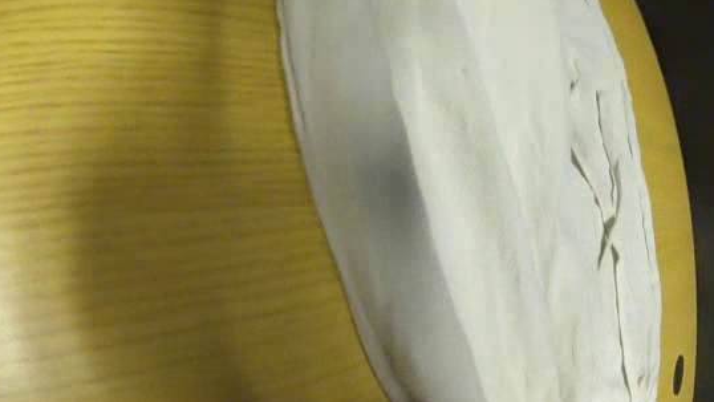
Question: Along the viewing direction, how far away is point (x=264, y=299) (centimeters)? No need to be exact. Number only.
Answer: 11

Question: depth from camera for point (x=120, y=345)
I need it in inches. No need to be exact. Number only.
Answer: 3

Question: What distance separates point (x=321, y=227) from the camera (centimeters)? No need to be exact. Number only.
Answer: 12

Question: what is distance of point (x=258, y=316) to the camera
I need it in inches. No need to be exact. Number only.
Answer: 4

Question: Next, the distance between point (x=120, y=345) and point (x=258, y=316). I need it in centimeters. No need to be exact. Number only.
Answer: 4

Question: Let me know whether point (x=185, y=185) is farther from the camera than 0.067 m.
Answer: Yes

